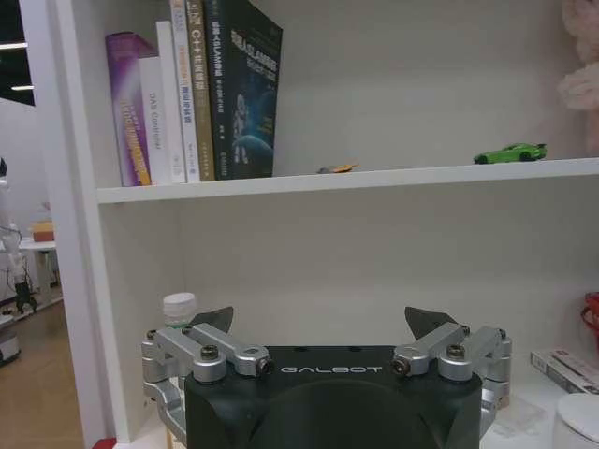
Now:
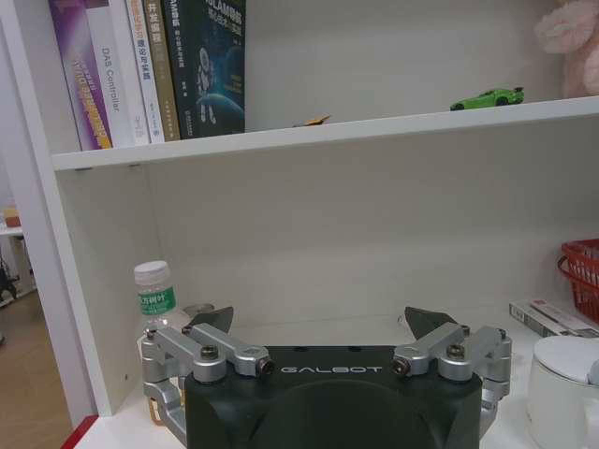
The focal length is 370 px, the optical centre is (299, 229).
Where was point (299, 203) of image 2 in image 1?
[322, 240]
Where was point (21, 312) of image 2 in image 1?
[39, 326]
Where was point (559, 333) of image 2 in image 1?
[583, 388]
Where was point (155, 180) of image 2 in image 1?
[185, 211]
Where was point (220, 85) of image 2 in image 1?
[253, 127]
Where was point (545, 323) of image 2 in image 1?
[568, 375]
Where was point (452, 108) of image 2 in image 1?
[476, 159]
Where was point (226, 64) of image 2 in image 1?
[260, 107]
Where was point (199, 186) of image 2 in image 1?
[226, 219]
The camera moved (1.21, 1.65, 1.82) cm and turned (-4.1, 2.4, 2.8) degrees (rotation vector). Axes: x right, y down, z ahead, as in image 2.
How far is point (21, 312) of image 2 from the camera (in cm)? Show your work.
Match in image 1: (39, 326)
Lens distortion: small
With the camera's turn undone = (39, 326) rotated by (4.1, -2.4, -2.8) degrees = (25, 314)
Parallax in x = 25 - 21 = 4 px, too small to triangulate
Depth ≈ 304.5 cm
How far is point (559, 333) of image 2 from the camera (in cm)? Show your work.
Match in image 1: (583, 388)
Lens distortion: small
With the camera's turn undone = (583, 388) rotated by (4.1, -2.4, -2.8) degrees = (559, 341)
Parallax in y = 341 - 333 = 8 px, too small to triangulate
Depth ≈ 53.6 cm
